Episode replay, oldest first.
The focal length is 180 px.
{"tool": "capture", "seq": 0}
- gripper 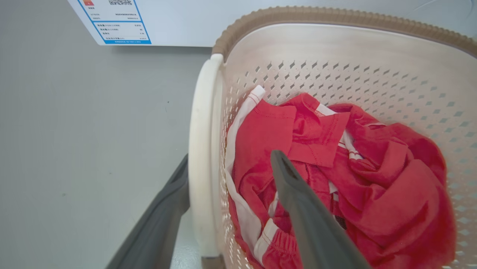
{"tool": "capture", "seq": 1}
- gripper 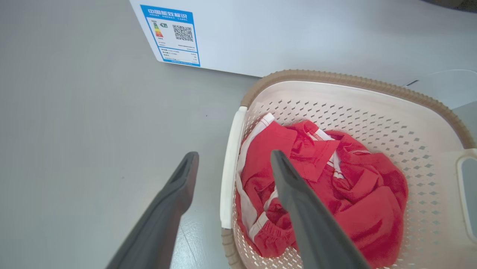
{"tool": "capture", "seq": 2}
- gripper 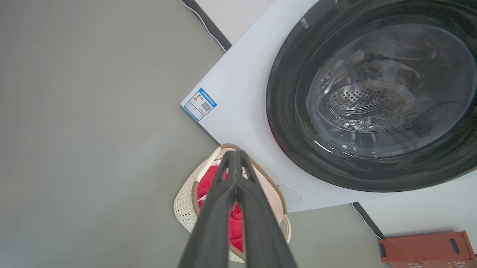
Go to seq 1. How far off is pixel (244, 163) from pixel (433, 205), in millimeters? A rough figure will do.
228 millimetres
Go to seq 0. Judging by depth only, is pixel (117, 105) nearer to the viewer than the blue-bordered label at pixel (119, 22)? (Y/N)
N
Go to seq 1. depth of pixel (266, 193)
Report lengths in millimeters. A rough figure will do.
253 millimetres
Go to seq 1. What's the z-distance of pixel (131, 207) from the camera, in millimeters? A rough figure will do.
252 millimetres
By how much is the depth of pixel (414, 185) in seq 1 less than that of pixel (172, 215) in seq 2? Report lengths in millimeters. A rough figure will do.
189 millimetres
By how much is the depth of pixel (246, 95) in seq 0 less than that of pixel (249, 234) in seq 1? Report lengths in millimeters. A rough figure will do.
47 millimetres
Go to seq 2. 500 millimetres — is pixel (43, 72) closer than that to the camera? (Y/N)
Y
